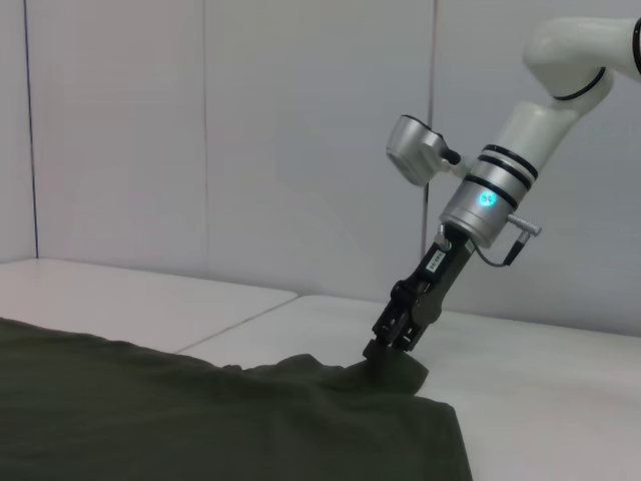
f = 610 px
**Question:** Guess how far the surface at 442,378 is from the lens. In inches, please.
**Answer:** 24.2

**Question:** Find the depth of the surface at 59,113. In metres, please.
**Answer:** 1.078

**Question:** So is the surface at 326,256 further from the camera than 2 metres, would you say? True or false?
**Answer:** false

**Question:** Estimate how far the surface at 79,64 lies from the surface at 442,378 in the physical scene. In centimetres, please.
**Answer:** 80.8

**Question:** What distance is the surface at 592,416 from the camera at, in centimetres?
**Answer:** 53.5

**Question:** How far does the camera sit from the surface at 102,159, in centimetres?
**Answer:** 106.2

